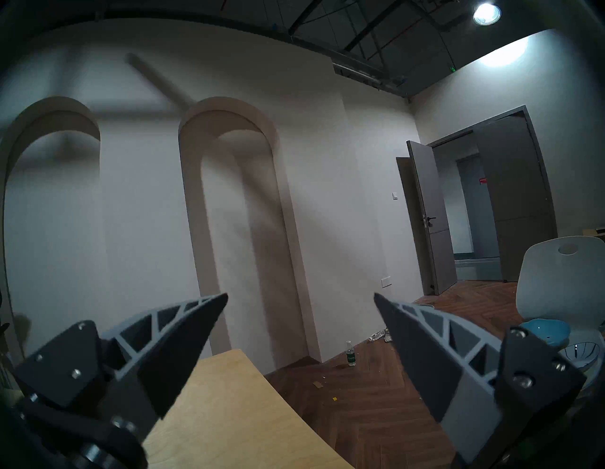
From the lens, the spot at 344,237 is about 2.09 m away.
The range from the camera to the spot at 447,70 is 3.75 m.
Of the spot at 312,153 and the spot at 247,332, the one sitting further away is the spot at 312,153.
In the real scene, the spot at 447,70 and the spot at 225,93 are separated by 4.49 m, point to point.
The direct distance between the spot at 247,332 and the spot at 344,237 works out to 1.14 m.
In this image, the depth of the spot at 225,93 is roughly 1.67 m.
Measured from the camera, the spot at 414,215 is 3.05 m away.
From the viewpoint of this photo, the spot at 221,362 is 0.47 m away.
